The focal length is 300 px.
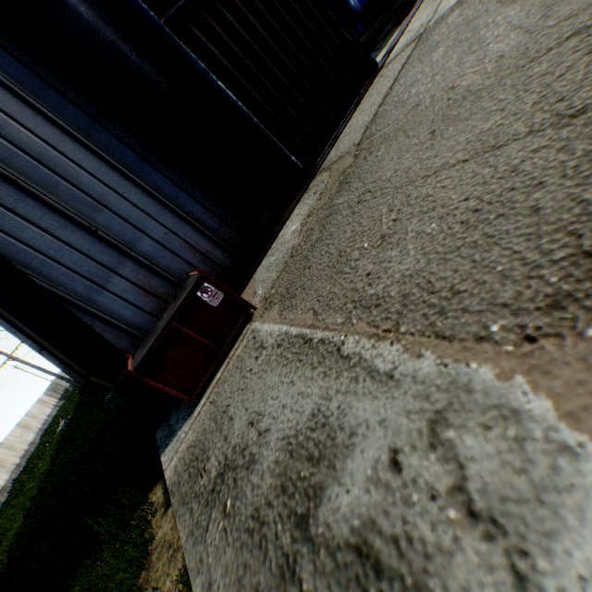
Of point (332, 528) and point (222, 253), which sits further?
point (222, 253)

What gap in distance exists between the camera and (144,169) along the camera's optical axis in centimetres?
601

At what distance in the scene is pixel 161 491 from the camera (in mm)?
5660

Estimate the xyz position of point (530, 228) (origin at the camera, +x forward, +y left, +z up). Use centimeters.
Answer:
(214, -170, 49)

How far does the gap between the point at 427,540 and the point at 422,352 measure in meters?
1.12

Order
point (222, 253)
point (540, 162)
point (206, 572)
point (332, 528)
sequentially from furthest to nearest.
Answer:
point (222, 253) → point (206, 572) → point (540, 162) → point (332, 528)

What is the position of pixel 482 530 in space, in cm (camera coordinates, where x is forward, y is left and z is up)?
(142, -89, -113)

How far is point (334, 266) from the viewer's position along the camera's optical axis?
160 inches

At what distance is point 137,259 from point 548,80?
6562 millimetres

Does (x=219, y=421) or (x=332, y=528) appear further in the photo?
(x=219, y=421)

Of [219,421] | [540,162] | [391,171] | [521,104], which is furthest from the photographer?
[391,171]

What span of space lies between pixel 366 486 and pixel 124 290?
559 centimetres

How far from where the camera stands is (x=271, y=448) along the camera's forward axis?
291 centimetres

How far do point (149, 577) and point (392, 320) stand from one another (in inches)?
208

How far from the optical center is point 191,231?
6449mm

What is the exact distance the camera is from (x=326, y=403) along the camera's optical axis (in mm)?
2695

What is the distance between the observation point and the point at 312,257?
4.83 meters

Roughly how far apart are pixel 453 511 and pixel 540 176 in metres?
2.48

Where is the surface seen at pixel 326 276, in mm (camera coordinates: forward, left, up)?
(4102, -417, 276)

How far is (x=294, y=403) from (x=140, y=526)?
4636 millimetres

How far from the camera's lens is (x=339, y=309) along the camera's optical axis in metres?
3.40

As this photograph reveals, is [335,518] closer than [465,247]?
Yes

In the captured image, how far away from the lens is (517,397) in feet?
5.32
